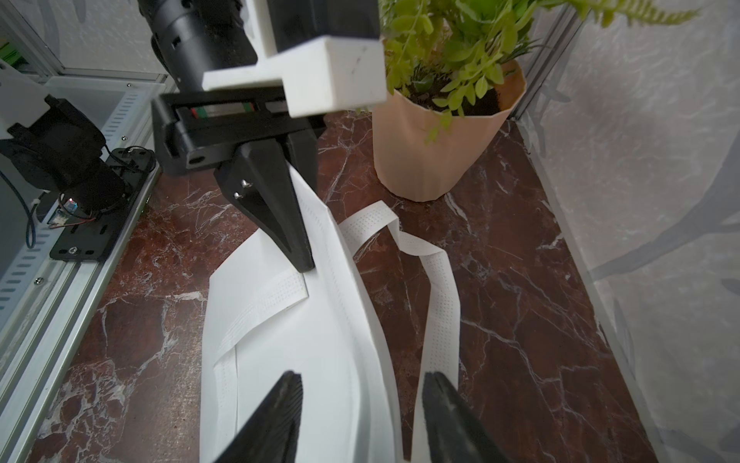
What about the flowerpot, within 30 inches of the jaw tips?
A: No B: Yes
B
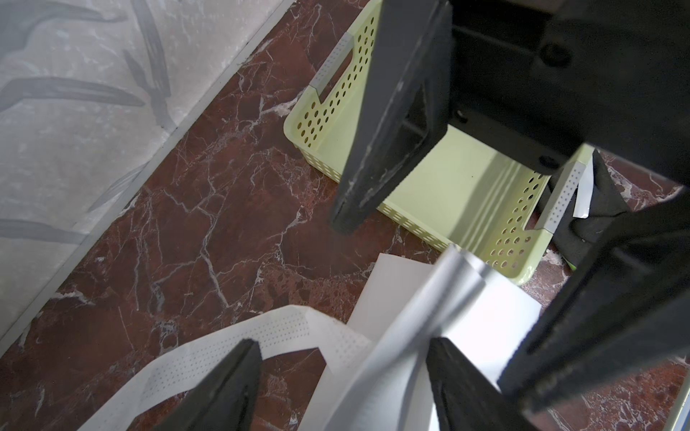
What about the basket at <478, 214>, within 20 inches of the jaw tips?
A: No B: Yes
B
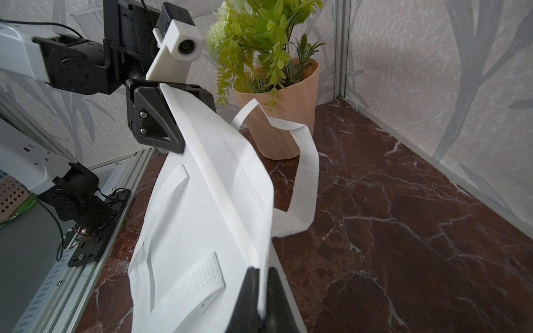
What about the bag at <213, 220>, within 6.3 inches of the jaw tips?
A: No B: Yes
B
